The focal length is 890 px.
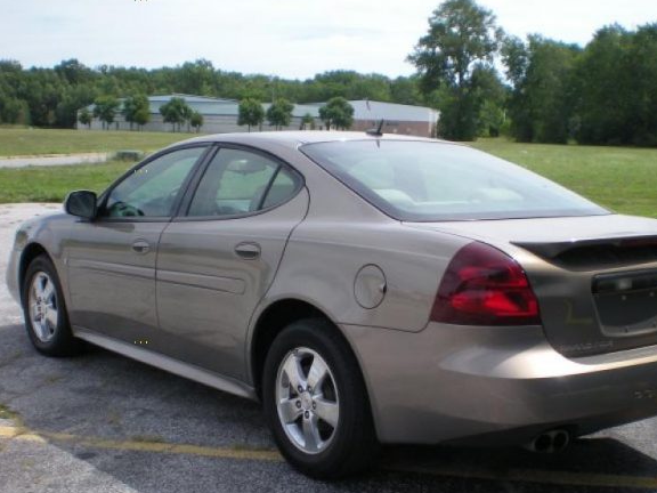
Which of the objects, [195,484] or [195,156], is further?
[195,156]

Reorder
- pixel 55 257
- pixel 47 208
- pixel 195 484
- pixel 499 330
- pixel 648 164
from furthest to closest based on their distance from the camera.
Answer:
pixel 648 164, pixel 47 208, pixel 55 257, pixel 195 484, pixel 499 330

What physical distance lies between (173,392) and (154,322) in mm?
629

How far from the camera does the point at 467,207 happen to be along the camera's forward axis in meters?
4.05

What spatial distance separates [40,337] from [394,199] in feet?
10.8

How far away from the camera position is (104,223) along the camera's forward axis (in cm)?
551

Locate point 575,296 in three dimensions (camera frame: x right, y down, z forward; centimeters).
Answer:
(95, 19, 337)

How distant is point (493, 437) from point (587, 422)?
14.8 inches

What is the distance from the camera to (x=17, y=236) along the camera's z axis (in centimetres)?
652

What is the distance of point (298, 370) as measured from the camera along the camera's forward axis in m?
3.97

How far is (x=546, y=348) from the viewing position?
10.9 ft

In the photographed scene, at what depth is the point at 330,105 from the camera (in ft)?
214

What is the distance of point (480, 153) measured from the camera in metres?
5.11

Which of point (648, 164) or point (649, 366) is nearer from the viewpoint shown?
point (649, 366)

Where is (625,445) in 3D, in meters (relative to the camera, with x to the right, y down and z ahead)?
(1.49, 1.00, 4.38)

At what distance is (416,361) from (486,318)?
1.08 feet

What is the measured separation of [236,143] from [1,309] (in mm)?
3946

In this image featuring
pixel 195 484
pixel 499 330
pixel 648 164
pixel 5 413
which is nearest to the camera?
pixel 499 330

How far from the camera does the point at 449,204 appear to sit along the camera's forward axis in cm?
406

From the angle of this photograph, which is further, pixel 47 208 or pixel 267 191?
pixel 47 208

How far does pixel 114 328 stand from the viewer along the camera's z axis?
5358 millimetres

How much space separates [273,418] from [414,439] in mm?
845

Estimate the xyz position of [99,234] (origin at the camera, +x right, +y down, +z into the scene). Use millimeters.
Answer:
(-1393, -71, 5484)
